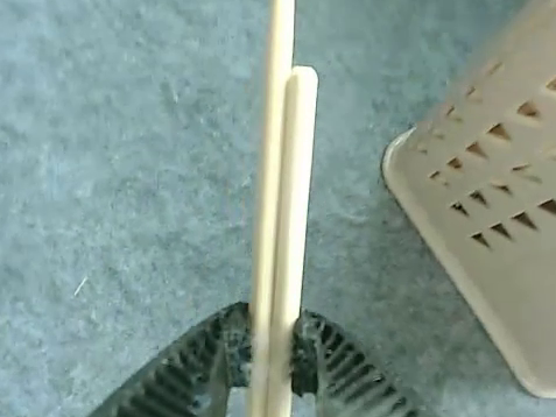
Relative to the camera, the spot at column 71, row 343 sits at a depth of 210 millimetres.
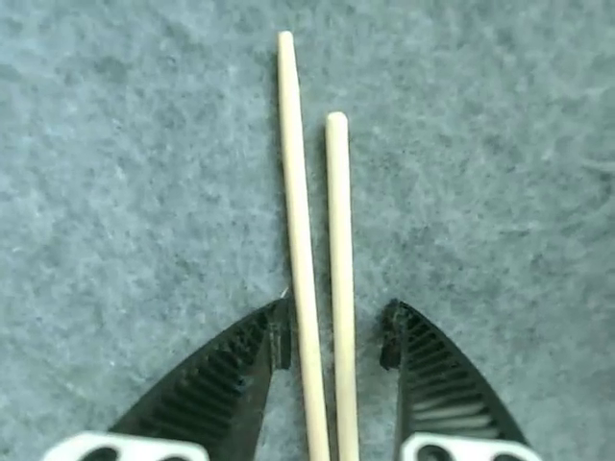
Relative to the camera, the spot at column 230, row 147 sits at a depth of 114 millimetres.
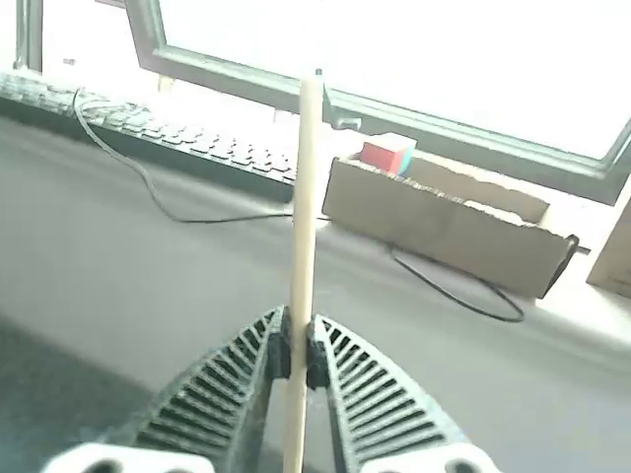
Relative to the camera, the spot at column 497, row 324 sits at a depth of 350 millimetres.
